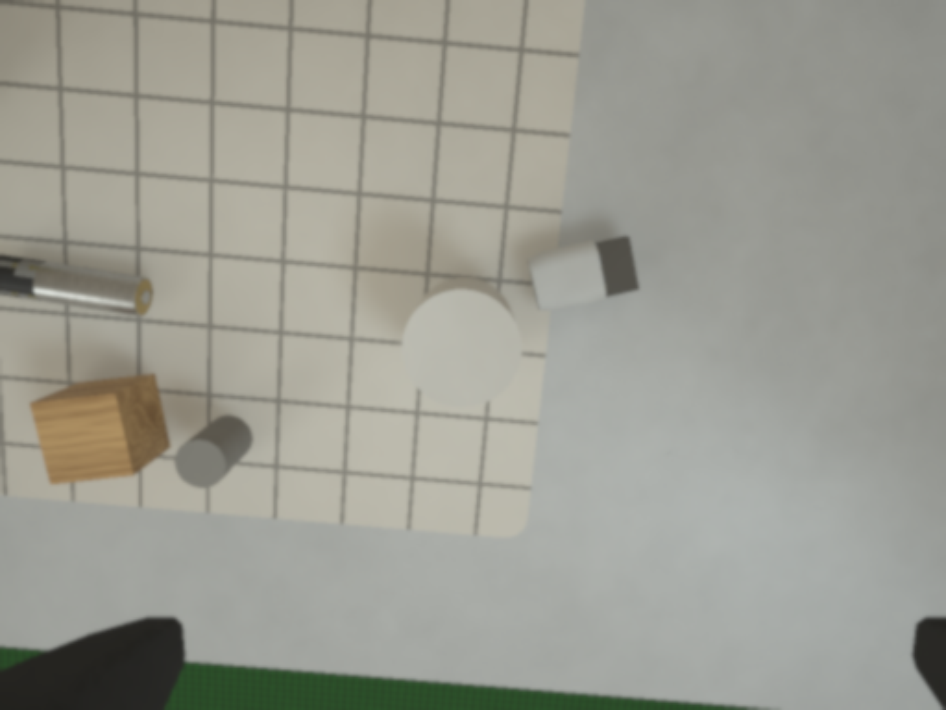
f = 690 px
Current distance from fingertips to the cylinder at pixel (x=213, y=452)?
about 23.2 cm
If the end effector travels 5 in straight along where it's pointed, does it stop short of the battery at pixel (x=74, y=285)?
yes
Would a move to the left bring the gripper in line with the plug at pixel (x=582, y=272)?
no
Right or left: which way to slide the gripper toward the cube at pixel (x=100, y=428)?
left
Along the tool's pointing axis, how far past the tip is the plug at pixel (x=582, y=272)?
about 21.1 cm
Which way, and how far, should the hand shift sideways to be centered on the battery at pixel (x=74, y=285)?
left 18.7 cm
